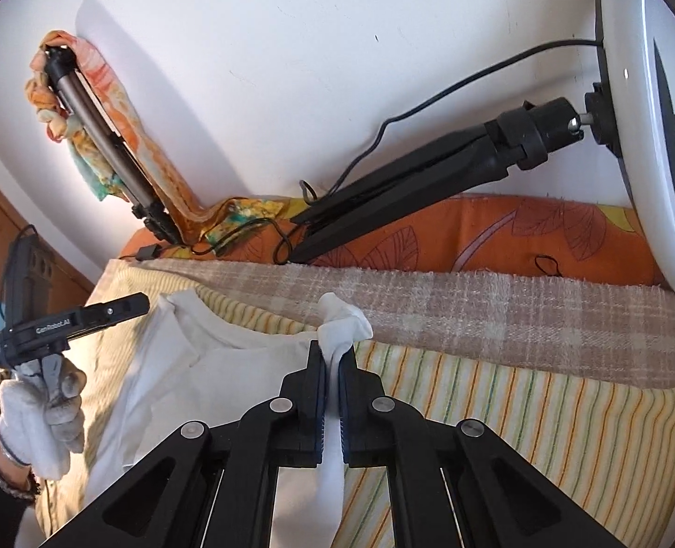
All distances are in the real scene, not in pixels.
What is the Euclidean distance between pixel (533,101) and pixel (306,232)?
around 7.1 inches
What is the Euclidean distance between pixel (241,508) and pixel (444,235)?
around 7.3 inches
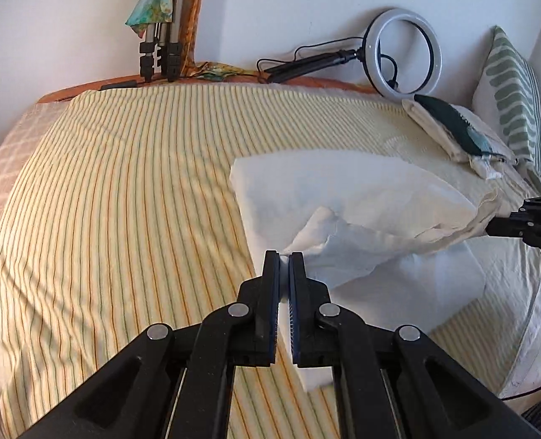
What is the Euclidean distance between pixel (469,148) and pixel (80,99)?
around 26.9 inches
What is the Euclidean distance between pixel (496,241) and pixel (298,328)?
around 14.3 inches
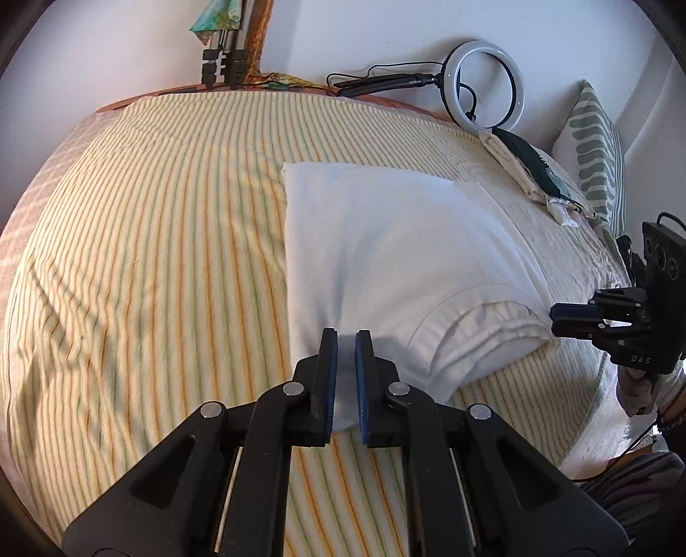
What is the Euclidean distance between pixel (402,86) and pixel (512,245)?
around 15.2 inches
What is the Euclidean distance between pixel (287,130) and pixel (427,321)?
around 9.9 inches
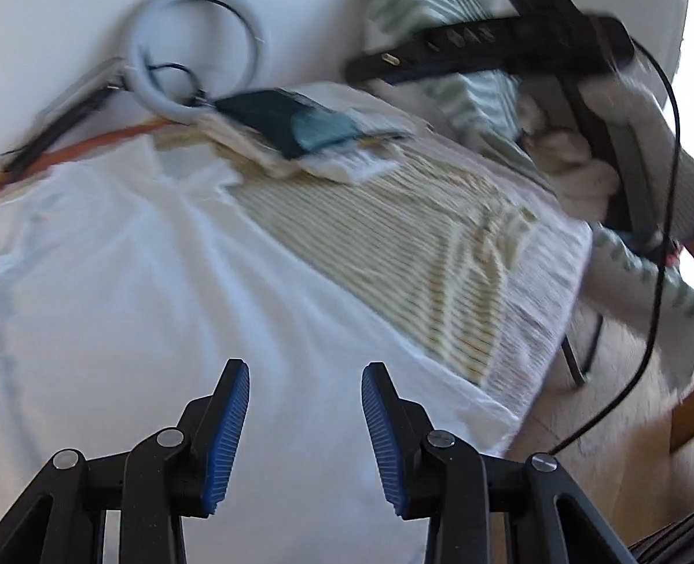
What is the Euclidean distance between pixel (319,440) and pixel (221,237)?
around 7.7 inches
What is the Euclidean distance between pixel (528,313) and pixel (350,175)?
around 9.6 inches
